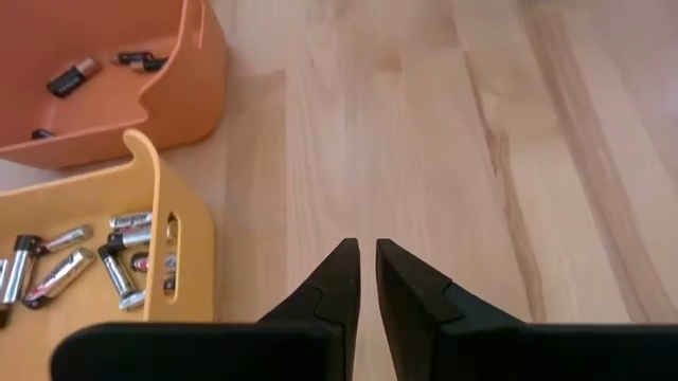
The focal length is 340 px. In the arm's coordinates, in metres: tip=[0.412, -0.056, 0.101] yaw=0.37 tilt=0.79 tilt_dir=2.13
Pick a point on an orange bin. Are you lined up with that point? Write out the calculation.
Orange bin: pixel (165, 102)
Where the gripper would land if it went straight down: (392, 296)
Error right in the image ≈ -0.131 m
Error up in the image ≈ 0.113 m
Image right, in the arm's axes = (cos(yaw), sin(yaw)) = (cos(0.37), sin(0.37)) = (0.932, 0.362)
Image up, in the arm's axes = (-sin(yaw), cos(yaw)) = (-0.362, 0.932)
Move = error right * image right + error up * image up = -0.131 * (0.932, 0.362) + 0.113 * (-0.362, 0.932) = (-0.163, 0.058) m
New position = tip + move = (0.412, -0.056) + (-0.163, 0.058) = (0.249, 0.002) m
Length of the move = sqrt((-0.163)^2 + 0.058^2) = 0.173 m
Lined up (within 0.02 m)? 0.173 >= 0.02, so no
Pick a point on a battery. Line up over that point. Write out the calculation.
Battery: pixel (61, 275)
Where the gripper would land if it went straight down: (392, 296)
Error right in the image ≈ -0.227 m
Error up in the image ≈ 0.017 m
Image right, in the arm's axes = (cos(yaw), sin(yaw)) = (cos(0.37), sin(0.37)) = (0.932, 0.362)
Image up, in the arm's axes = (-sin(yaw), cos(yaw)) = (-0.362, 0.932)
Move = error right * image right + error up * image up = -0.227 * (0.932, 0.362) + 0.017 * (-0.362, 0.932) = (-0.218, -0.066) m
New position = tip + move = (0.412, -0.056) + (-0.218, -0.066) = (0.194, -0.122) m
Length of the move = sqrt((-0.218)^2 + (-0.066)^2) = 0.228 m
Lined up before the move (within 0.02 m)? 0.228 >= 0.02, so no
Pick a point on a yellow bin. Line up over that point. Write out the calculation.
Yellow bin: pixel (46, 207)
Where the gripper would land if it went straight down: (392, 296)
Error right in the image ≈ -0.235 m
Error up in the image ≈ 0.060 m
Image right, in the arm's axes = (cos(yaw), sin(yaw)) = (cos(0.37), sin(0.37)) = (0.932, 0.362)
Image up, in the arm's axes = (-sin(yaw), cos(yaw)) = (-0.362, 0.932)
Move = error right * image right + error up * image up = -0.235 * (0.932, 0.362) + 0.060 * (-0.362, 0.932) = (-0.241, -0.029) m
New position = tip + move = (0.412, -0.056) + (-0.241, -0.029) = (0.171, -0.085) m
Length of the move = sqrt((-0.241)^2 + (-0.029)^2) = 0.243 m
Lined up before the move (within 0.02 m)? 0.243 >= 0.02, so no
